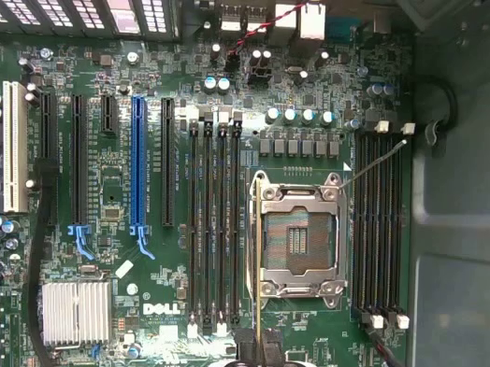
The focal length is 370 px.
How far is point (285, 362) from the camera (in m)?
0.118
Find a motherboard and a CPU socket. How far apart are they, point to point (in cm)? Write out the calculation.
Motherboard: pixel (203, 219), depth: about 26.7 cm
CPU socket: pixel (303, 261), depth: about 27.6 cm
Gap in the image plane: about 8.0 cm
Depth gap = 27.6 - 26.7 = 0.9 cm
Distance = sqrt(gap in the image plane^2 + depth gap^2) = sqrt(8.0^2 + 0.9^2) = 8.1 cm
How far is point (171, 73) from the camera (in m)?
0.264
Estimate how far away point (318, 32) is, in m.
0.245
